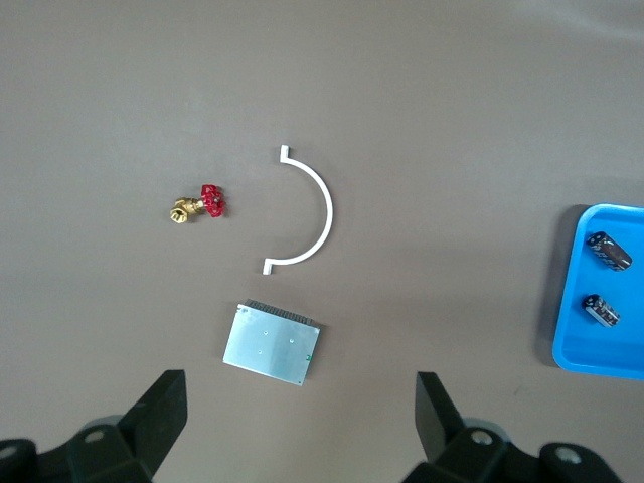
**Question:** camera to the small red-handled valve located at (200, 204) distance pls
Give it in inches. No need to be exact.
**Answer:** around 23 inches

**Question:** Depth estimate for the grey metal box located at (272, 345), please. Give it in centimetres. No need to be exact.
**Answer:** around 60 centimetres

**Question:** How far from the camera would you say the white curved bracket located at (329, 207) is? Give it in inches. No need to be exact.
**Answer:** around 23 inches

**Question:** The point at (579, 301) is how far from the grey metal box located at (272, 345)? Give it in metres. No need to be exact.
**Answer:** around 0.49 metres

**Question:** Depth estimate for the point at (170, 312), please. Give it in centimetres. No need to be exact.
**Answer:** around 63 centimetres

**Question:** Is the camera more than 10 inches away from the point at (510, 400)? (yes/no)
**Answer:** yes

